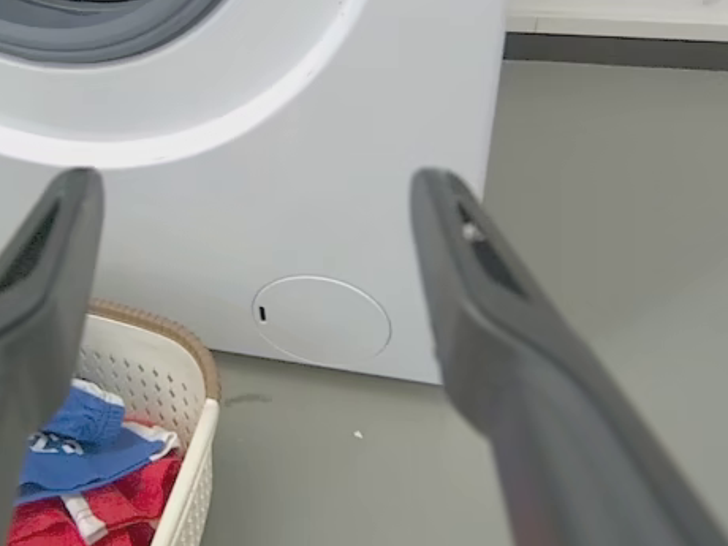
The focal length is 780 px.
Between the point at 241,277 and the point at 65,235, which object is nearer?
the point at 65,235

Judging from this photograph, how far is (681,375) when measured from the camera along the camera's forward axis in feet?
2.423

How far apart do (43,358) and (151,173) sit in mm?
487

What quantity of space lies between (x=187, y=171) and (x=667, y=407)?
17.63 inches

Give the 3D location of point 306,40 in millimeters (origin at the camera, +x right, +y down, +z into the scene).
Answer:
(-36, -145, 476)

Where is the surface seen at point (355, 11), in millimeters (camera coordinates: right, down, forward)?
(-5, -151, 442)

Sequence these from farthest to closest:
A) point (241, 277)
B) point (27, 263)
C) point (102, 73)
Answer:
point (241, 277), point (102, 73), point (27, 263)

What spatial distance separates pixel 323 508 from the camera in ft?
2.092

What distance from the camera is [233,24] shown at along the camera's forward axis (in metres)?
0.477

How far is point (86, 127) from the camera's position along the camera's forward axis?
21.52 inches

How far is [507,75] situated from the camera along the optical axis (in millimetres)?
1077

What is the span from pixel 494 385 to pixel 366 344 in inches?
22.43

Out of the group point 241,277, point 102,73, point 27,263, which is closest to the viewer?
point 27,263

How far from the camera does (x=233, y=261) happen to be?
1.989ft

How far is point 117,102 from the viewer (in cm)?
52.8

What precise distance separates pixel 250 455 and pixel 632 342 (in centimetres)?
35.8

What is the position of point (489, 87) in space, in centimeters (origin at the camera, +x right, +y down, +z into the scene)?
(7.3, -11.0, 46.8)

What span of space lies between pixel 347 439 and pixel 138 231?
0.245 m

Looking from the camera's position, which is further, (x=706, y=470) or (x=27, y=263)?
(x=706, y=470)

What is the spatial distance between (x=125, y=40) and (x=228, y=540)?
0.379 meters

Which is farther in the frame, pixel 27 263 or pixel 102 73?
pixel 102 73

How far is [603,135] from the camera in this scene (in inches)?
38.82

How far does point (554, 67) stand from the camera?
3.583 ft
